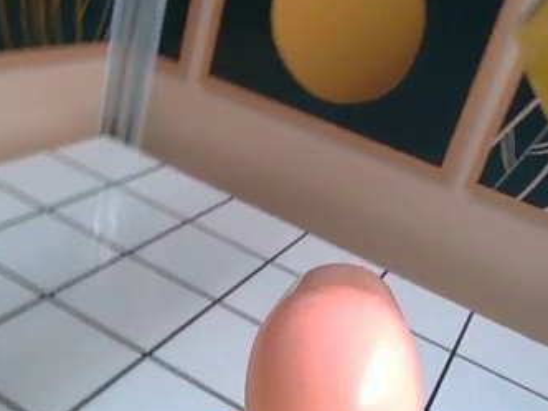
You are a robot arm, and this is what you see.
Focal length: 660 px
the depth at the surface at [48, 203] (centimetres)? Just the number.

65.6

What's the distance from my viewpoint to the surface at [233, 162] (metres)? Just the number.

0.831

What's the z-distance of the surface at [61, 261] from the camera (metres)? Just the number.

0.572

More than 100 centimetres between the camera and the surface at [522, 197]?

No.

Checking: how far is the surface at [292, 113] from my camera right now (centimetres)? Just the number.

77.9

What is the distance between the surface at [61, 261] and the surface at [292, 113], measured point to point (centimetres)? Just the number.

33.2

